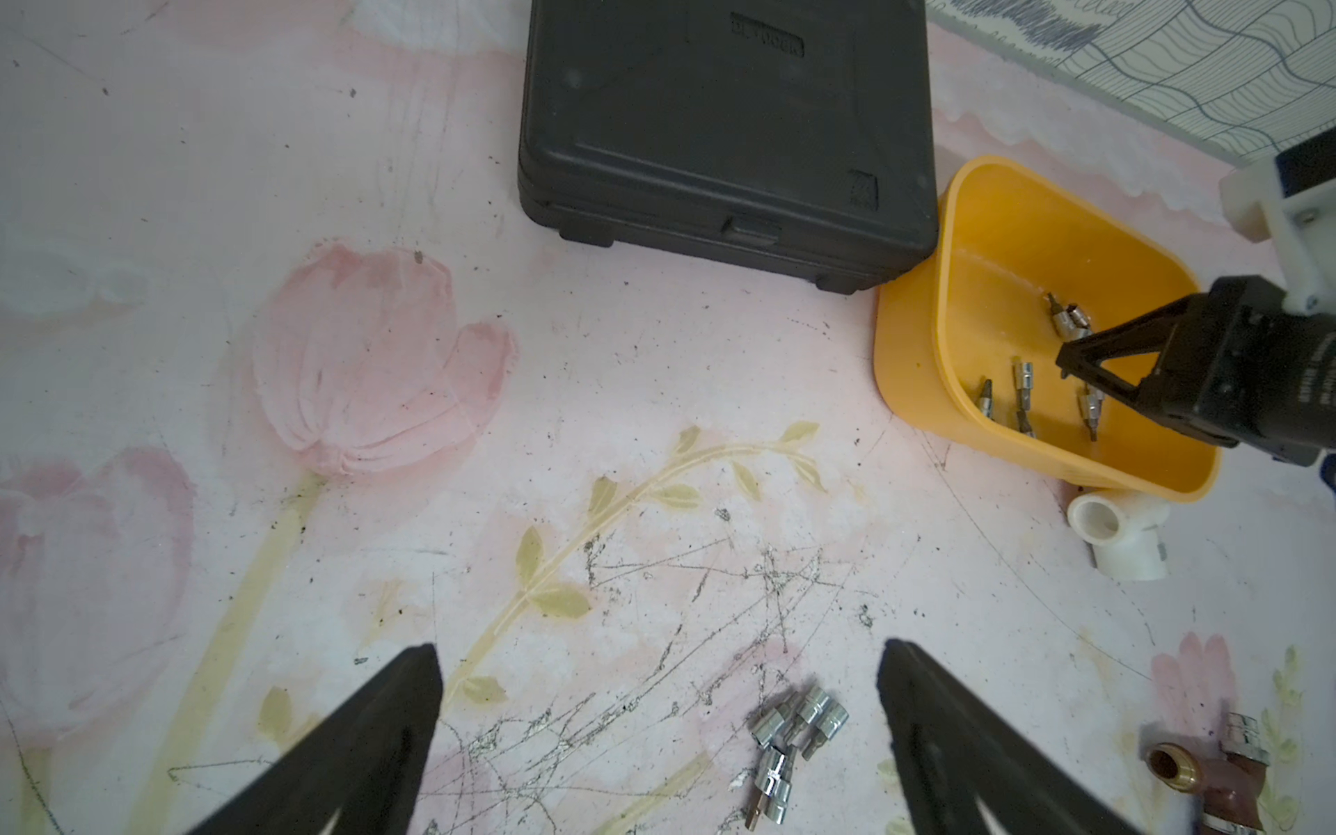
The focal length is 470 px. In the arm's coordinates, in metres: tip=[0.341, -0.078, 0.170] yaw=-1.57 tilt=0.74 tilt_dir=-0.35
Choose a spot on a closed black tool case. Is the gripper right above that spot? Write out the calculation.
Closed black tool case: pixel (722, 129)
Where the gripper would land: (570, 580)
Gap right in the picture: about 0.057 m
Gap up in the picture: about 0.200 m
Picture right, in the arm's axes = (cos(yaw), sin(yaw)) = (cos(-1.57), sin(-1.57)) = (0.001, -1.000)
Picture up, in the arm's axes = (-sin(yaw), cos(yaw)) = (1.000, 0.001)
Move = gap right * picture right + gap up * picture up = 0.057 * (0.001, -1.000) + 0.200 * (1.000, 0.001) = (0.200, -0.057) m
Target = tip + move = (0.341, -0.078) + (0.200, -0.057) = (0.541, -0.135) m
Distance to move = sqrt(0.200^2 + (-0.057)^2) = 0.208 m
Lined up (within 0.02 m)? 0.208 >= 0.02, so no
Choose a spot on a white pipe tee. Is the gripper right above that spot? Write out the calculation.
White pipe tee: pixel (1117, 536)
Where the gripper would land: (570, 580)
Gap right in the picture: about 0.364 m
Gap up in the picture: about 0.016 m
Picture right, in the arm's axes = (cos(yaw), sin(yaw)) = (cos(-1.57), sin(-1.57)) = (0.001, -1.000)
Picture up, in the arm's axes = (-sin(yaw), cos(yaw)) = (1.000, 0.001)
Move = gap right * picture right + gap up * picture up = 0.364 * (0.001, -1.000) + 0.016 * (1.000, 0.001) = (0.016, -0.364) m
Target = tip + move = (0.341, -0.078) + (0.016, -0.364) = (0.357, -0.442) m
Distance to move = sqrt(0.016^2 + (-0.364)^2) = 0.364 m
Lined up (within 0.02 m)? 0.364 >= 0.02, so no
